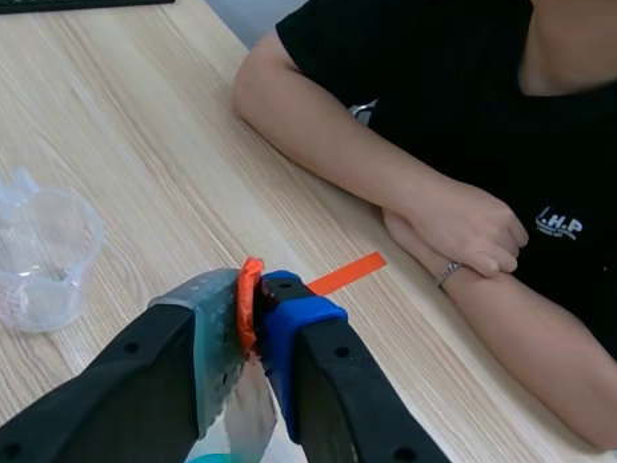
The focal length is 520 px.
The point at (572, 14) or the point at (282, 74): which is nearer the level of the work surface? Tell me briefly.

Of the point at (572, 14) and the point at (282, 74), the point at (282, 74) is lower.

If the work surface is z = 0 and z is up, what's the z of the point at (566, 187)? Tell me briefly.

The point at (566, 187) is 5.4 inches above the work surface.

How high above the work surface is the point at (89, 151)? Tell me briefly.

The point at (89, 151) is 0.0 inches above the work surface.

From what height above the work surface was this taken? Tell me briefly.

The lens's height over the work surface is 16.4 inches.

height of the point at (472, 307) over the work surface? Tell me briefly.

Relative to the work surface, the height of the point at (472, 307) is 1.0 inches.

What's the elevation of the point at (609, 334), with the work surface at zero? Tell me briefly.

The point at (609, 334) is 3.5 inches above the work surface.

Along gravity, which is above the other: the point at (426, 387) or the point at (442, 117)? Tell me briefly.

Of the point at (426, 387) and the point at (442, 117), the point at (442, 117) is higher.

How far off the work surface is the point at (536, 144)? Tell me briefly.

The point at (536, 144) is 6.0 inches above the work surface.

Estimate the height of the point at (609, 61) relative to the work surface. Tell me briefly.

Relative to the work surface, the height of the point at (609, 61) is 9.6 inches.

